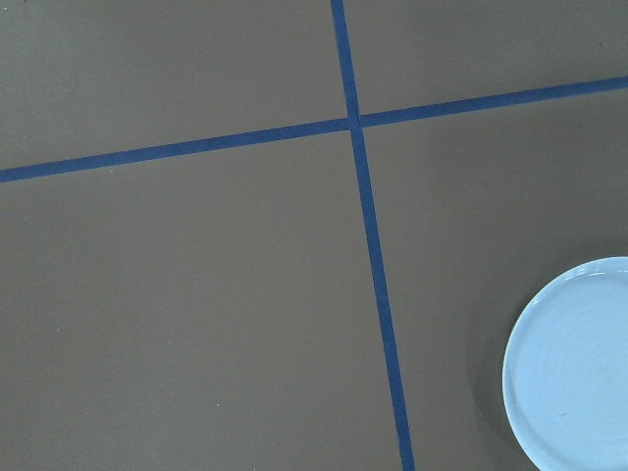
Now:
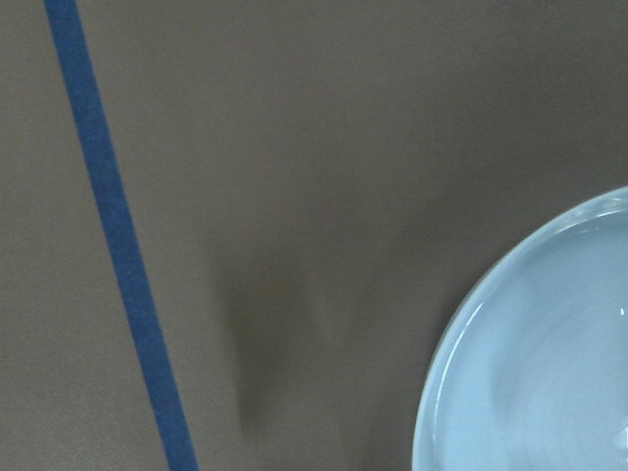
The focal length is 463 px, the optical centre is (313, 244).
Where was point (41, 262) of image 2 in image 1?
[331, 271]
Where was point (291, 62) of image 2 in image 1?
[448, 190]
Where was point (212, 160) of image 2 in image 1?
[409, 231]
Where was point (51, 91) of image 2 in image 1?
[342, 197]
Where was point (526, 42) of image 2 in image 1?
[559, 186]
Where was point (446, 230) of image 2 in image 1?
[517, 271]
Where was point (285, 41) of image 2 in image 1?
[445, 181]
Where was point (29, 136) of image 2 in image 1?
[331, 216]
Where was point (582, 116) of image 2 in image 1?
[586, 221]
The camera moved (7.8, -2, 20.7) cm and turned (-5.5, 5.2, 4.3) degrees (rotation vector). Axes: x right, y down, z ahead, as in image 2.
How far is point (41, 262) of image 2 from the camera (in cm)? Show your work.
In image 1: (331, 271)
Lens distortion: small
With the camera's turn undone = (331, 271) rotated by (5.5, -5.2, -4.3) degrees = (289, 227)
Disparity in x = 289 - 41 = 248 px
Pixels from centre = 289 - 313 = -24 px
Depth = (focal length × move right - pixels from centre × move ahead) / disparity = (463 × 7.8 - (-24) × 20.7) / 248 = (3611.4 - (-496.8)) / 248 = 4108.2 / 248 = 16.6 cm
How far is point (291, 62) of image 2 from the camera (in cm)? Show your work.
In image 1: (448, 190)
Lens distortion: small
With the camera's turn undone = (448, 190) rotated by (5.5, -5.2, -4.3) degrees = (399, 138)
Disparity in x = 399 - 291 = 108 px
Pixels from centre = 399 - 313 = 86 px
Depth = (focal length × move right - pixels from centre × move ahead) / disparity = (463 × 7.8 - 86 × 20.7) / 108 = (3611.4 - 1780.2) / 108 = 1831.2 / 108 = 17.0 cm
